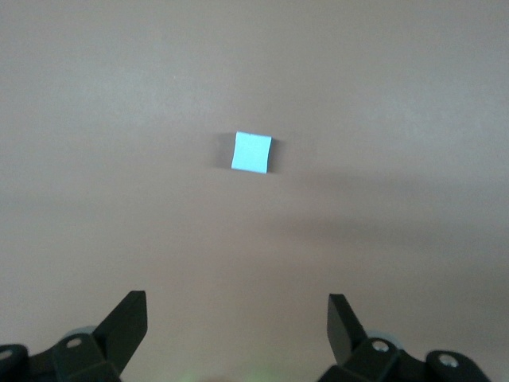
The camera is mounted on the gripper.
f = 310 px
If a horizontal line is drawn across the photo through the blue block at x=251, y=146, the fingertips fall below it.
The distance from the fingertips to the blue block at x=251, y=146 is 37.5 cm.
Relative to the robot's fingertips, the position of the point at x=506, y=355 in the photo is lower.
